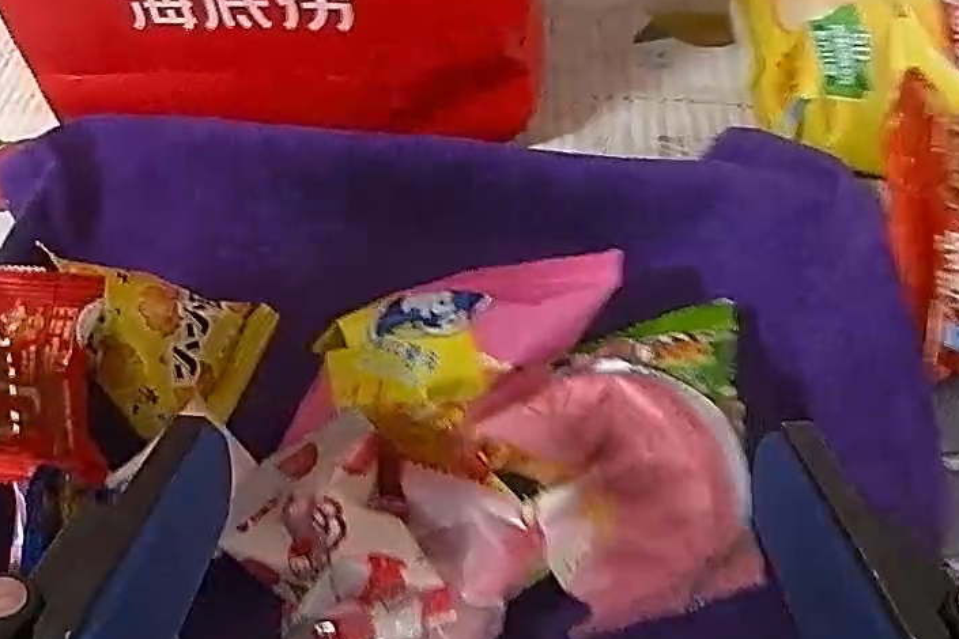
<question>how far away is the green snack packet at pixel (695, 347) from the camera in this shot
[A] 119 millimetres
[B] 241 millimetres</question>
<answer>[B]</answer>
